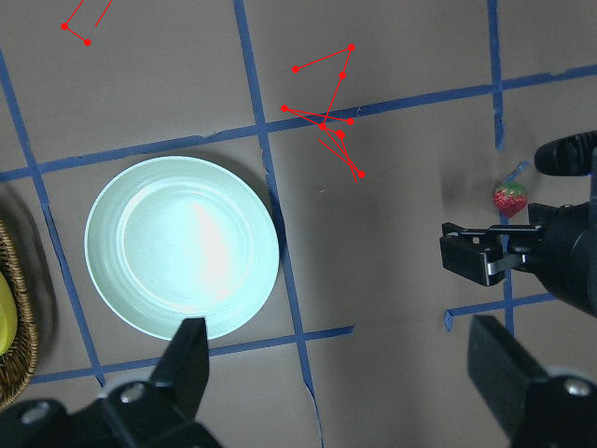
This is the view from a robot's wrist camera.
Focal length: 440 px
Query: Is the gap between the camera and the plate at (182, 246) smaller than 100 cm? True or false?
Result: True.
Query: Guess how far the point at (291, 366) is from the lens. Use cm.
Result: 50.8 cm.
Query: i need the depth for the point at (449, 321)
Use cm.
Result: 49.8 cm.
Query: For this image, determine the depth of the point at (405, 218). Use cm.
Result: 46.6 cm.
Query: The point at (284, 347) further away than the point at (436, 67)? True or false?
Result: True.
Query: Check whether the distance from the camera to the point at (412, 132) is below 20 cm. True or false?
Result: False.
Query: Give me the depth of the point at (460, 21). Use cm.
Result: 41.6 cm.
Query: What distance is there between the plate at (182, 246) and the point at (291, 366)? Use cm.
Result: 18.7 cm.
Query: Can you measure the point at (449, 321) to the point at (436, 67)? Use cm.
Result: 27.6 cm.
